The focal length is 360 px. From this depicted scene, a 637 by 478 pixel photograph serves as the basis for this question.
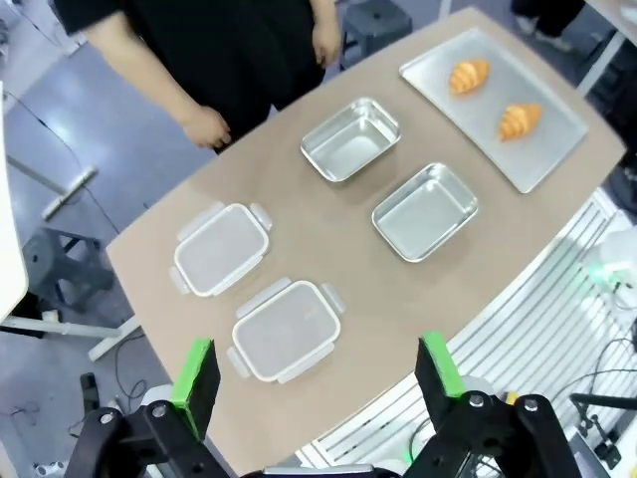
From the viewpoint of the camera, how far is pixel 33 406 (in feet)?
5.17

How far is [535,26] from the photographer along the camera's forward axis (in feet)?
5.85

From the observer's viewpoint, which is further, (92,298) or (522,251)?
(92,298)

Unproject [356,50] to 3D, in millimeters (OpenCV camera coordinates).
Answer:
(213, -1076, 1798)

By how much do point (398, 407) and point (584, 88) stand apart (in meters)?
1.90

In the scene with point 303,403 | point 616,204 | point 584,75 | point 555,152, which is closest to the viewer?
point 303,403

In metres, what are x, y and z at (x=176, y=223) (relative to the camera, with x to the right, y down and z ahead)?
(-0.306, -0.045, 0.738)

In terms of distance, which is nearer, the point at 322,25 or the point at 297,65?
the point at 322,25

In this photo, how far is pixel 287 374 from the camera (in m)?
0.63

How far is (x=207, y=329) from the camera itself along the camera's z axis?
67.4 cm

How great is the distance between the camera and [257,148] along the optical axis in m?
0.76

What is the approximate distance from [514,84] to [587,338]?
0.66 metres

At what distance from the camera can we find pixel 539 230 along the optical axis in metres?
0.65

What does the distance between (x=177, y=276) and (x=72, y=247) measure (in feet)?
5.01

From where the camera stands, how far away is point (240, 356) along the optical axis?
25.80 inches

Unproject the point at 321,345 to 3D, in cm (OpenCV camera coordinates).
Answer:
(0.7, 18.2, 64.0)

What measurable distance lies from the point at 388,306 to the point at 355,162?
0.30 meters

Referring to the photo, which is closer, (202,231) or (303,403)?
(303,403)

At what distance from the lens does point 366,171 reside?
0.72m

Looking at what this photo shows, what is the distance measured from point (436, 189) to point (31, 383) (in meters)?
2.43

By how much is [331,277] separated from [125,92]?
2181 mm

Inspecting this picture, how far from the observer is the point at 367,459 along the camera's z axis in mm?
691

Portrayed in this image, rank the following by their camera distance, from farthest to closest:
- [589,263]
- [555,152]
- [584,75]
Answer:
[584,75] > [589,263] > [555,152]
